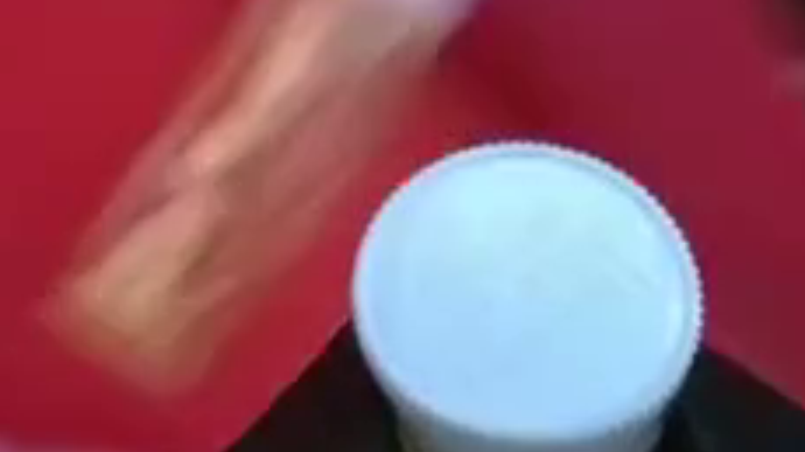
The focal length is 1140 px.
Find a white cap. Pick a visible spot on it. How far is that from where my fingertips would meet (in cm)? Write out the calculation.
Where the fingertips would meet: at (491, 393), depth ≈ 10.9 cm
White cap: at (526, 282), depth ≈ 8.8 cm
Ahead = object depth - fingertip depth = 8.8 - 10.9 = -2.1 cm
Right of the fingertips ≈ 0.1 cm
Down from the fingertips ≈ -1.2 cm
Straight-line distance = sqrt(ahead^2 + right^2 + down^2) = sqrt((-2.1)^2 + 0.1^2 + (-1.2)^2) = 2.4 cm
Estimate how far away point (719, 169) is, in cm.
12.9
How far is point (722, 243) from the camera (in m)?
0.138
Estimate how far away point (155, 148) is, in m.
0.156
